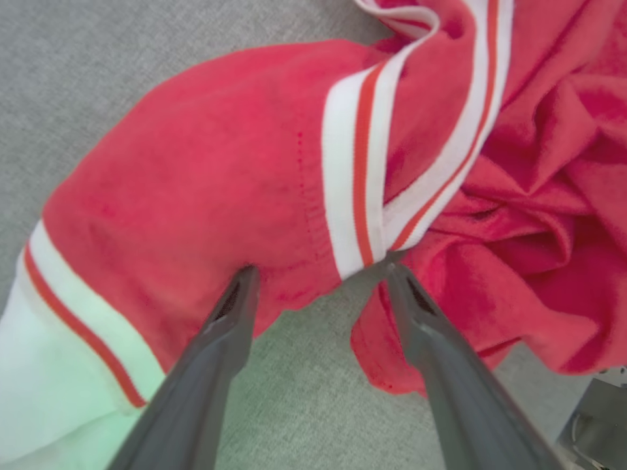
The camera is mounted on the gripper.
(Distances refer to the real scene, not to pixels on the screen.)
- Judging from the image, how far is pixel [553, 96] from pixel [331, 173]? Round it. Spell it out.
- three inches
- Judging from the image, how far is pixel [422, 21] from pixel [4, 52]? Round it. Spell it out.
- six inches
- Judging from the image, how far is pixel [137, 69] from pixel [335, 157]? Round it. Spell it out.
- three inches
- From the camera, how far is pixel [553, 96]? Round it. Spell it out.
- four inches
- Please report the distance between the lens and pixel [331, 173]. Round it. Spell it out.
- three inches
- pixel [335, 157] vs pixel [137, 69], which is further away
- pixel [137, 69]
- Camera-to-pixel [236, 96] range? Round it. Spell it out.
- three inches
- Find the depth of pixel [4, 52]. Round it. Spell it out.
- four inches
